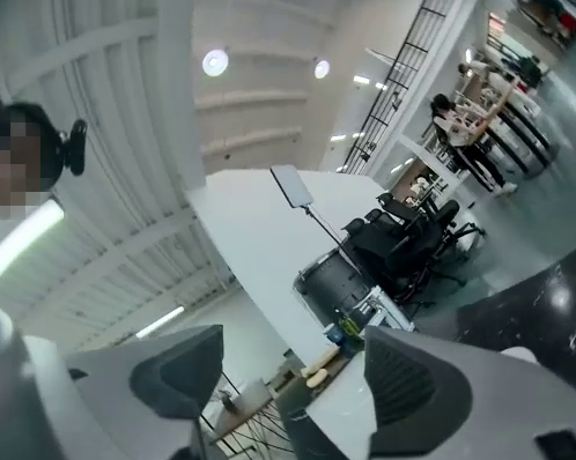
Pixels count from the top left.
From the camera's point of view, which is nearer: the spot at [197, 259] or the spot at [307, 312]?
the spot at [307, 312]

what is distance between the spot at [348, 394] and the spot at [303, 356]
1.0 m

Compute the depth of the spot at [348, 394] in camera coordinates.
0.4 m

How far is the spot at [308, 299] from where the picture was taken?
1.5 m

how far between the spot at [260, 102] and the spot at [197, 259]
4.6 m

How far off is the spot at [260, 102] from whoever took this picture?
4.5 m

From the camera, how far is the spot at [303, 356]?
1.2 m

Not the pixel distance, the real one: how far is the spot at [134, 290] from the spot at [307, 312]?
3.0 m

